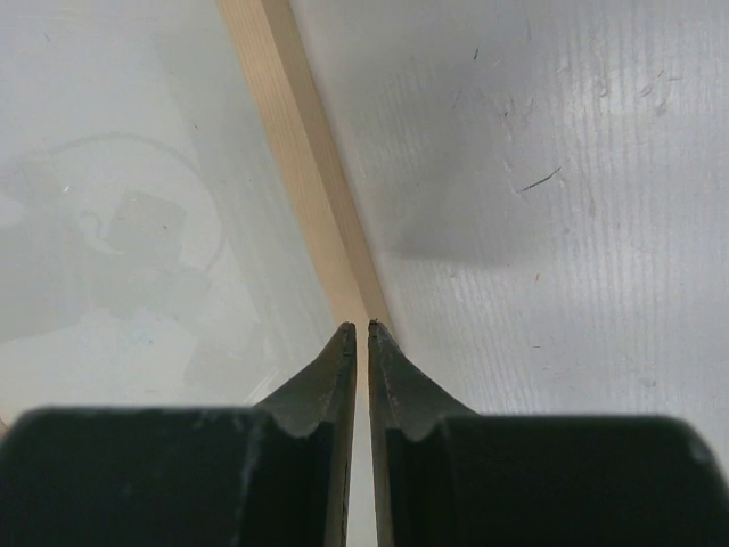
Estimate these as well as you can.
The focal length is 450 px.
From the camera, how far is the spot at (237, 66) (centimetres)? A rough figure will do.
About 16 centimetres.

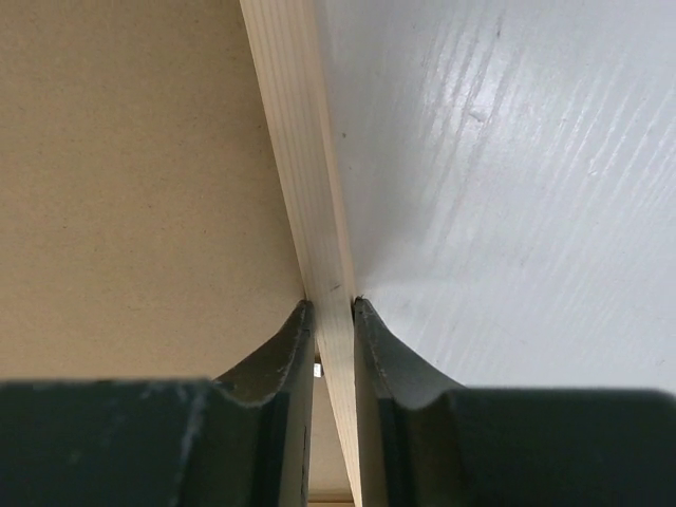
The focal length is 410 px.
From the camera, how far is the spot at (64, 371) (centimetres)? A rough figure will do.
About 18 centimetres.

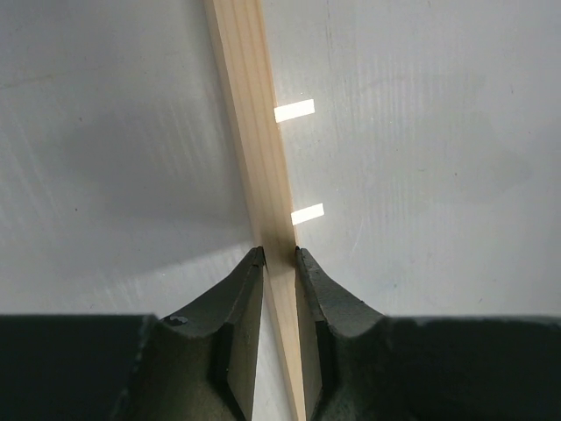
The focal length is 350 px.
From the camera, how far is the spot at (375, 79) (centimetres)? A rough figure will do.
About 15 centimetres.

